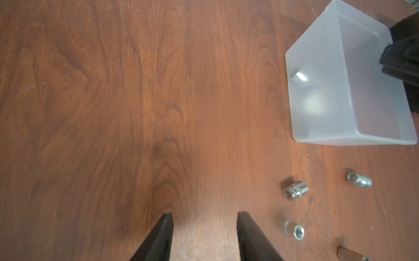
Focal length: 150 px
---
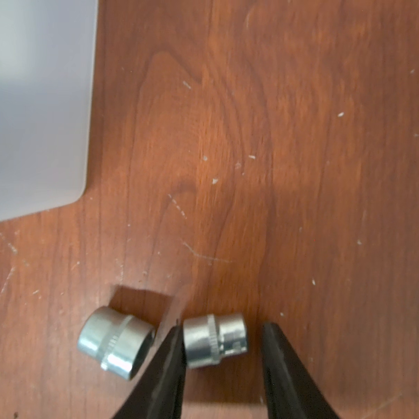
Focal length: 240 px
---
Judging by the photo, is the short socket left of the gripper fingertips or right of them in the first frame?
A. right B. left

A

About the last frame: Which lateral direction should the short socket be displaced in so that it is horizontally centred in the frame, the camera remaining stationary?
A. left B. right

B

